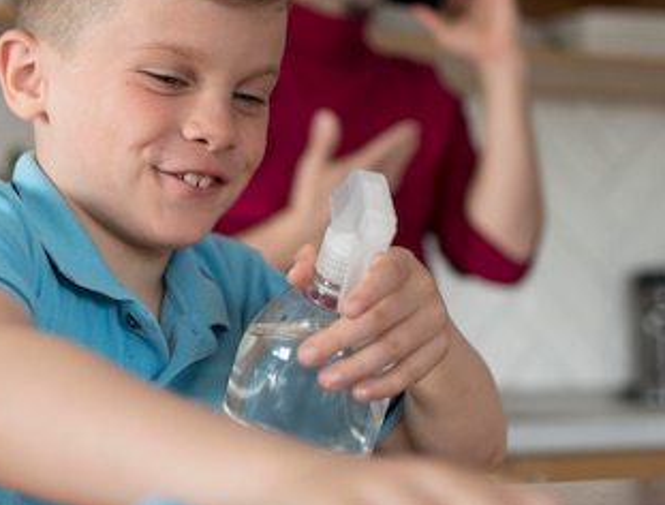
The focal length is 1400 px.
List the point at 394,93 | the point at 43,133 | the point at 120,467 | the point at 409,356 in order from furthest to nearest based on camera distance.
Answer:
the point at 394,93, the point at 43,133, the point at 409,356, the point at 120,467

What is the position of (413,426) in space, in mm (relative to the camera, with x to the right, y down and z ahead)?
(59, 126, 1020)

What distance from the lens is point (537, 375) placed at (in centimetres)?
283

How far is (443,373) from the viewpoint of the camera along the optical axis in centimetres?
98

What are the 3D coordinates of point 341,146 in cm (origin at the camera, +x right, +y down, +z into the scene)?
(1, -15, 203)

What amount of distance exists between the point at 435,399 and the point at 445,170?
120 cm

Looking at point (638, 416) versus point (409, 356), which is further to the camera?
point (638, 416)

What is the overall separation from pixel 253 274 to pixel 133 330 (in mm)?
228

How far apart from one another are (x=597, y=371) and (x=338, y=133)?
3.54 ft

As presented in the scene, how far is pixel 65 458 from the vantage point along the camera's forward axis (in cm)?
53

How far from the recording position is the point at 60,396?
545mm

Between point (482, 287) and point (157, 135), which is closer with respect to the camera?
point (157, 135)

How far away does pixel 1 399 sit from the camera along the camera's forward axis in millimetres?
564

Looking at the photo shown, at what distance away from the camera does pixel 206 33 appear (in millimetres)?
901

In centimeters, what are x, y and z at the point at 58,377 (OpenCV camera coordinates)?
(-11, 5, 56)

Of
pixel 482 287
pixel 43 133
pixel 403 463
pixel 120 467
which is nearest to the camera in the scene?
pixel 403 463

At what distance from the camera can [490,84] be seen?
2.13 m

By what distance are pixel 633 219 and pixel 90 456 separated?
2.53 metres

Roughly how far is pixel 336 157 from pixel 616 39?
838mm

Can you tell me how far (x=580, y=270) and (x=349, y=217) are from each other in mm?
2269

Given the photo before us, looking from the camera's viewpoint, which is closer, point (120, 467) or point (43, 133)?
point (120, 467)

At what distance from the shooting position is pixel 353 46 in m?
2.09

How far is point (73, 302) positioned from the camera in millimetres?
897
